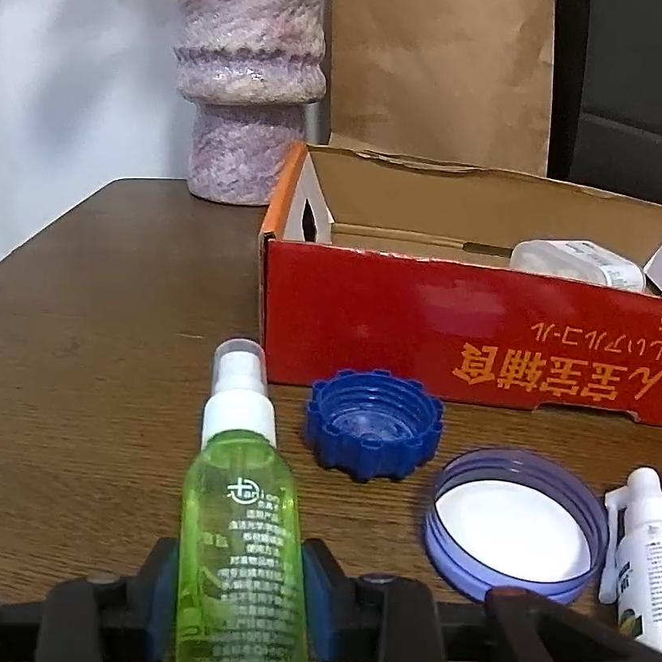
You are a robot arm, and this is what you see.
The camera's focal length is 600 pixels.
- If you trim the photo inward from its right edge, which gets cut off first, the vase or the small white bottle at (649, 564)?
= the small white bottle
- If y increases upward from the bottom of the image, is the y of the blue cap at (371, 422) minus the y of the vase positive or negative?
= negative
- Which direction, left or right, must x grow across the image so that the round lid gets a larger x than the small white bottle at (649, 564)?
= left
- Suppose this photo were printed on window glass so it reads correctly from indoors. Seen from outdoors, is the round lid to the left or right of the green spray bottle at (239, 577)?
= left
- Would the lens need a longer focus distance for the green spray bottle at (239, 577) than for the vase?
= no
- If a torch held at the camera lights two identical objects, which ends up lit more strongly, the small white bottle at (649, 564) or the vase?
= the small white bottle
